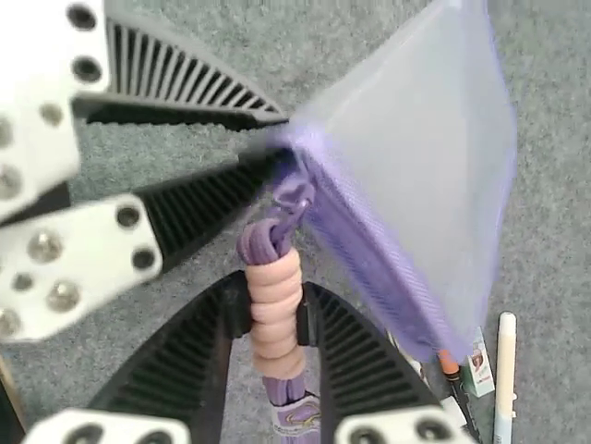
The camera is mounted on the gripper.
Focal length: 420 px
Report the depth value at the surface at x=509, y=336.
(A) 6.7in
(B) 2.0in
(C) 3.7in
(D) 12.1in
D
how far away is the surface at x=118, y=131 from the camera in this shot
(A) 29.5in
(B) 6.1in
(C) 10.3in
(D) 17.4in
C
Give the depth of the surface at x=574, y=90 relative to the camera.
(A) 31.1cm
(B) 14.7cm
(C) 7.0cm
A
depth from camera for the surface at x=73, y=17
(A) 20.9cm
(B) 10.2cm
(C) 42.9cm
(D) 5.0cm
B
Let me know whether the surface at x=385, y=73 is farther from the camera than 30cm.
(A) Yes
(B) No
B
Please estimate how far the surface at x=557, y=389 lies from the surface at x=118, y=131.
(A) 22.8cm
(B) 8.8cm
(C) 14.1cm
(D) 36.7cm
D
